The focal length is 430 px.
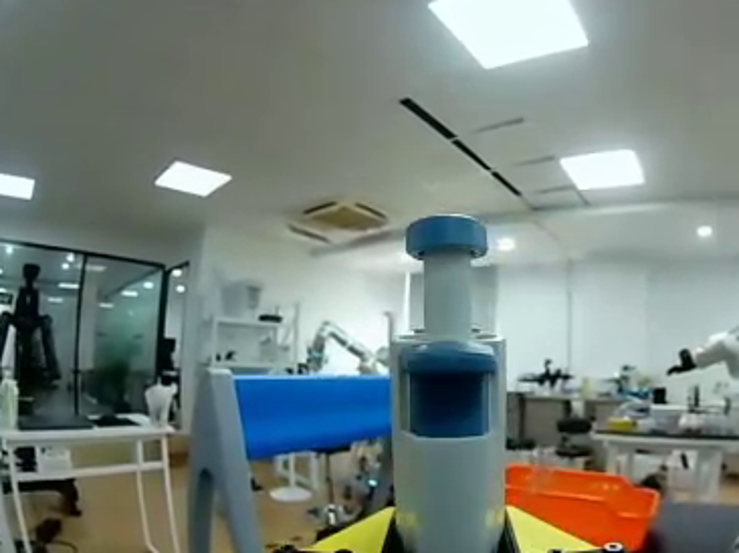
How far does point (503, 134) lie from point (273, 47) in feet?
5.398

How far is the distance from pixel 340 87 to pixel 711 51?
2.106m

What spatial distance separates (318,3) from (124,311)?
16.067 feet

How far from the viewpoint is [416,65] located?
221.0 cm

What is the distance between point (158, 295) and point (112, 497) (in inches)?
141.91

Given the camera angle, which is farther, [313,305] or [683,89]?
[313,305]

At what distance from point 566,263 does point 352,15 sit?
4.307 metres

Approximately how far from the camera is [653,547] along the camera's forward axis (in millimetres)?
442

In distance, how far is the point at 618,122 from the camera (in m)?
2.358

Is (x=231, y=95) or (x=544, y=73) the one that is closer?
(x=544, y=73)

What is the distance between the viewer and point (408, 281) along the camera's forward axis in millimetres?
6846

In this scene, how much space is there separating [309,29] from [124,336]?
15.763 feet

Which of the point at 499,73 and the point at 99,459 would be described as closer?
the point at 499,73

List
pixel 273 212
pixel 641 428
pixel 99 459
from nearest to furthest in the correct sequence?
pixel 641 428
pixel 99 459
pixel 273 212

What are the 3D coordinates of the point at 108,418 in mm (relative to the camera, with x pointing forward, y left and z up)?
(1615, 1221, -566)

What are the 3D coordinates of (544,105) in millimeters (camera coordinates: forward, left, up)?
(2390, -1028, 1115)

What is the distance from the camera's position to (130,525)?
2.019m

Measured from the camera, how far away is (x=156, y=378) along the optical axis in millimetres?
5399

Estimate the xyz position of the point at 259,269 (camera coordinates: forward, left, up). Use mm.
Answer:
(5333, 1396, 120)

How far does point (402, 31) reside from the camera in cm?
194.0

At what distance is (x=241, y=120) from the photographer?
9.268 feet

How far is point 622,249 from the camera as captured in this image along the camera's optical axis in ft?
14.768

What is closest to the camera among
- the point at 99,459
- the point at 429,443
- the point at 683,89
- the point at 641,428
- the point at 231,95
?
the point at 429,443
